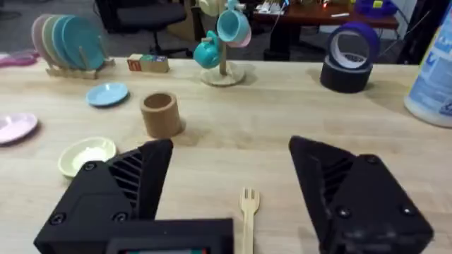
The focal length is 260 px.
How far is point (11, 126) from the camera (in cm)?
44.6
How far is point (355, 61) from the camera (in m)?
0.526
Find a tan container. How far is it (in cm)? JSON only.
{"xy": [160, 114], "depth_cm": 39.3}
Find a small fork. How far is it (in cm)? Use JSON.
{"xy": [247, 212], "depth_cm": 31.3}
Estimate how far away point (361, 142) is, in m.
0.412
